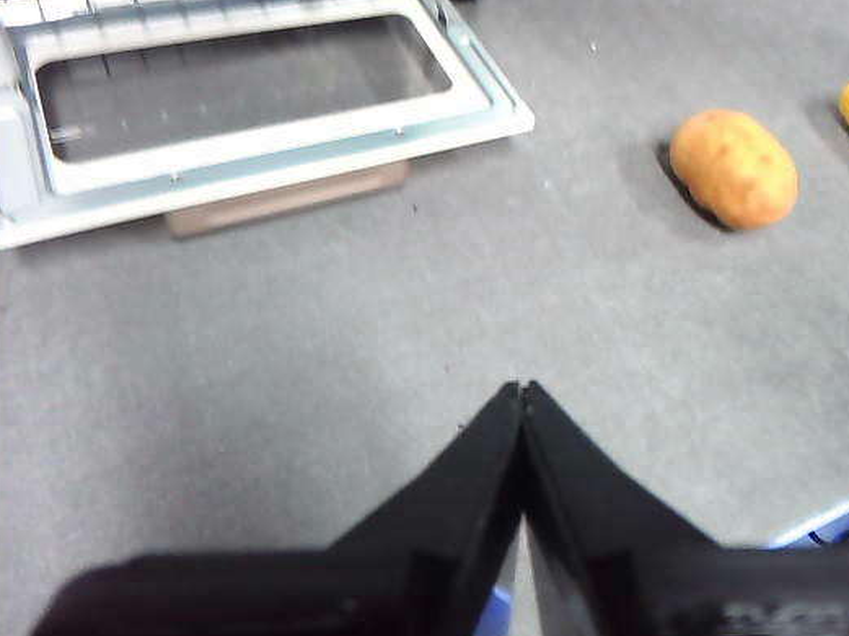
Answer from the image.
> What is the projected distance from the fingertips to the round brown potato along the approach direction?
34.3 cm
> can u tell if the round brown potato is left or right of gripper
Right
